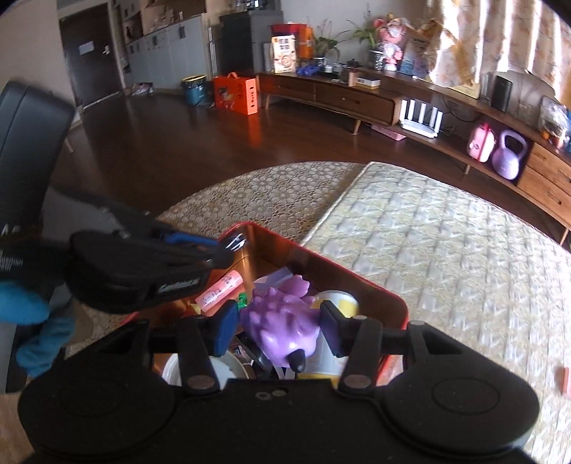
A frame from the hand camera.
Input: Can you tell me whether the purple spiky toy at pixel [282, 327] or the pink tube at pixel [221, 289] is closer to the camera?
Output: The purple spiky toy.
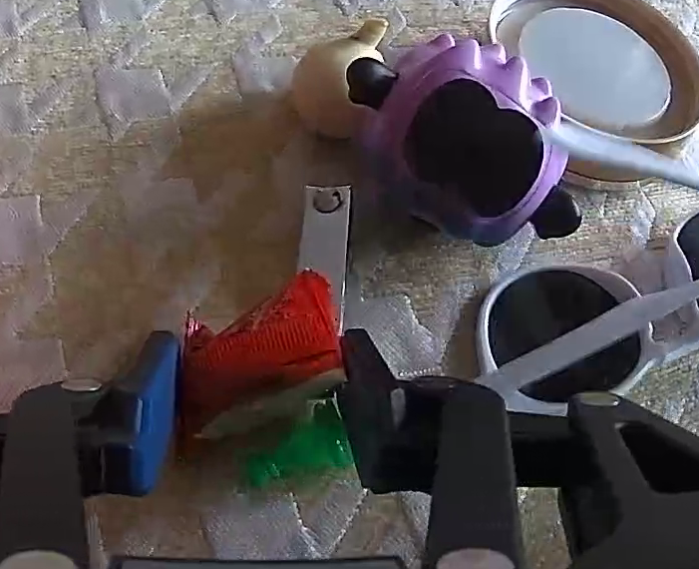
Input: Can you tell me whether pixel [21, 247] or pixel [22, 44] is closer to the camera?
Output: Pixel [21, 247].
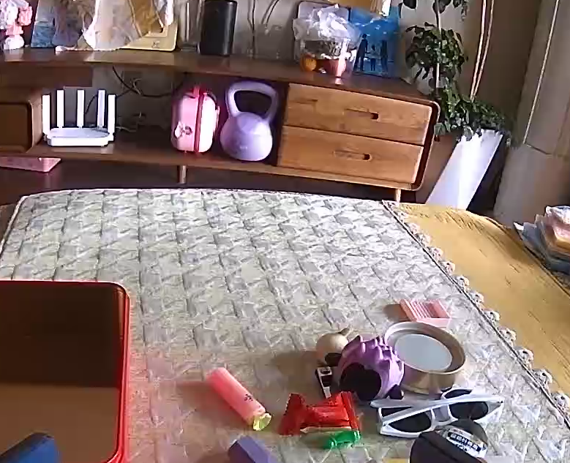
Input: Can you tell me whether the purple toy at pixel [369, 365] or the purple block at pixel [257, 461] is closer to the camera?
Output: The purple block.
